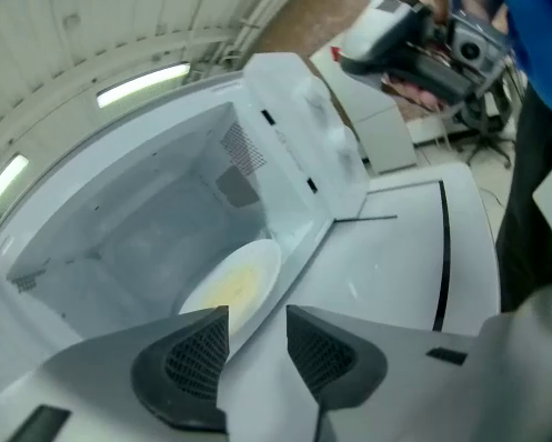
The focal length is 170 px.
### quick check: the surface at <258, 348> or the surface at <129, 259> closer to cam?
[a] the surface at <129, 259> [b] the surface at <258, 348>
[b]

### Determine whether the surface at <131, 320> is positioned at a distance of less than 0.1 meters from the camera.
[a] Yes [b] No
[b]

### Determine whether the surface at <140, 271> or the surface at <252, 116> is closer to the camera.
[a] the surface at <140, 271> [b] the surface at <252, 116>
[b]

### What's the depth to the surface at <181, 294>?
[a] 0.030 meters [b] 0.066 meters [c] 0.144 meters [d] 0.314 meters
[d]

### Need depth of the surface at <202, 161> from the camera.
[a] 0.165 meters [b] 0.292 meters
[b]

